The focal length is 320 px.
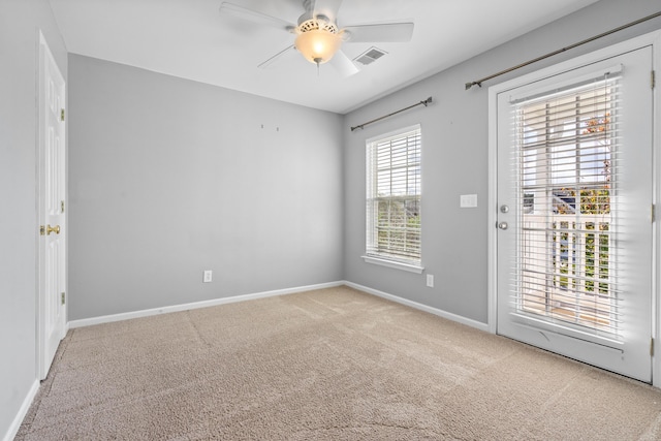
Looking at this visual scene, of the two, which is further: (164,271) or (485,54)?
(164,271)

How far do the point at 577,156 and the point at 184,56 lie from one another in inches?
133

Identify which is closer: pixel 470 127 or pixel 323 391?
pixel 323 391

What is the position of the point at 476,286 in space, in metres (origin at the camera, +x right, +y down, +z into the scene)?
(1.36, 0.62, 2.95)

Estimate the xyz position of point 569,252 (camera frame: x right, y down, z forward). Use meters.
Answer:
(1.75, 0.23, 2.32)

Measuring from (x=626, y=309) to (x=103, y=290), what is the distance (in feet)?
13.9

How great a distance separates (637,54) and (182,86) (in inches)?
152

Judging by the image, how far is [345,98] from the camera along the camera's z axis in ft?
13.3

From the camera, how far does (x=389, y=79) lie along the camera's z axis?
11.4 feet

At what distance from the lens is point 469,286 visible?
301cm

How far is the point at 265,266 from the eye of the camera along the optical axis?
13.3 feet

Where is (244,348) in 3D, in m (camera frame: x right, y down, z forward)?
(-0.68, 1.02, 2.51)

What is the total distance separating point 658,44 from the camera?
1.93m

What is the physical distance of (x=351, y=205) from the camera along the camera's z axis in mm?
4594

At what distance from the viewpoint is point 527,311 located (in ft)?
8.48

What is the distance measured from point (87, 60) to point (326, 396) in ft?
11.7

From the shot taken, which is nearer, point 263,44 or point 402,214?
point 263,44

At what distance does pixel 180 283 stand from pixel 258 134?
77.7 inches

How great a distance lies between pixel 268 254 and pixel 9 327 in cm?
266

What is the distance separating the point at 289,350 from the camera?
8.11ft

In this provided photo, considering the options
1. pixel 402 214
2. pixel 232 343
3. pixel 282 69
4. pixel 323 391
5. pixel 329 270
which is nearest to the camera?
pixel 323 391

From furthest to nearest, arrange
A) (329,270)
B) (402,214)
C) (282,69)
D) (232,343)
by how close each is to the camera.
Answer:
(329,270)
(402,214)
(282,69)
(232,343)

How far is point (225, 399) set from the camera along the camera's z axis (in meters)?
1.82
